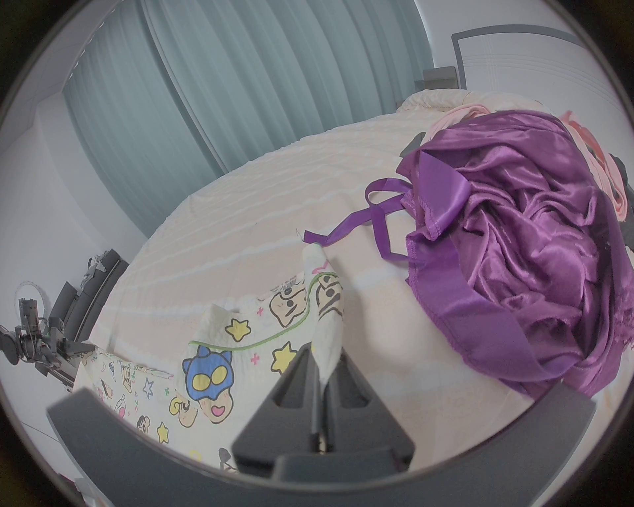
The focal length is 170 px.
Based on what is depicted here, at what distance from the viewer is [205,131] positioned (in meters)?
0.958

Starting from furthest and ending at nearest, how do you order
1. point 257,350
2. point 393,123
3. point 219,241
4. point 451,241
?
point 393,123 > point 219,241 > point 257,350 > point 451,241

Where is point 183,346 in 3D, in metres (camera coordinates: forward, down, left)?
(0.144, 0.102, 0.146)

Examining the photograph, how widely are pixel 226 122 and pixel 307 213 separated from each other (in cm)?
128.1

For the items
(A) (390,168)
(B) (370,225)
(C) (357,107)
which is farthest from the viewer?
(C) (357,107)

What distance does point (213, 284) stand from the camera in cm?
20.0

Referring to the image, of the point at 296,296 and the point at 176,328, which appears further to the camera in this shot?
the point at 176,328

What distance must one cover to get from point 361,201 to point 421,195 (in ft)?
0.331

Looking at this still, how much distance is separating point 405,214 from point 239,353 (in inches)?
7.73

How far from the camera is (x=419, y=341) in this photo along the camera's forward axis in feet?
0.276

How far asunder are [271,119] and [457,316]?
1347mm

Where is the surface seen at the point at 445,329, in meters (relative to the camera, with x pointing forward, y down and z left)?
(0.072, 0.040, -0.068)

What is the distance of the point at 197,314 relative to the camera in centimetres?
17.1

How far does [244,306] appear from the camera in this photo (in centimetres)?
15.5

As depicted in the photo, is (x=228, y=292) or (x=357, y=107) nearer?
(x=228, y=292)

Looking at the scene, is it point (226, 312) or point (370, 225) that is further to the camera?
point (370, 225)

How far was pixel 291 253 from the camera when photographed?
0.185 meters

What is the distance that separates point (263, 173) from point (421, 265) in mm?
558

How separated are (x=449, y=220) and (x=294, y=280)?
13.2 cm

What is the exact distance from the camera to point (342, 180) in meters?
0.268

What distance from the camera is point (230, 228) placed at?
0.988ft

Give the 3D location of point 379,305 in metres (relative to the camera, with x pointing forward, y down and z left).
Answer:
(0.111, 0.035, -0.043)

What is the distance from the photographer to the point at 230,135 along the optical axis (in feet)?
3.301
